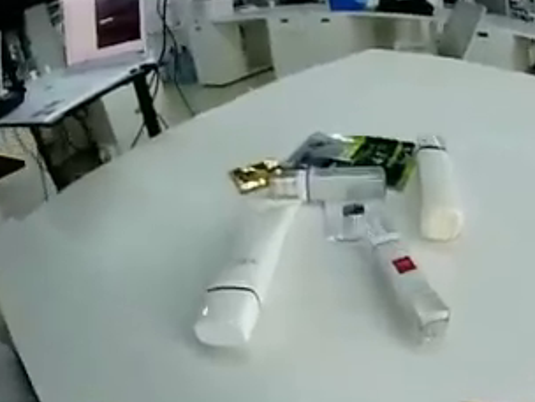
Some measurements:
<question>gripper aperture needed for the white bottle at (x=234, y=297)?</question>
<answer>Roughly 1.4 in.</answer>
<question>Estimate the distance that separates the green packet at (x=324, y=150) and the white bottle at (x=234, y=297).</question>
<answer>I'd say 11.4 in.</answer>
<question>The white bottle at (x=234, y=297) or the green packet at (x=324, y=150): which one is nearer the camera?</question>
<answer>That's the white bottle.</answer>
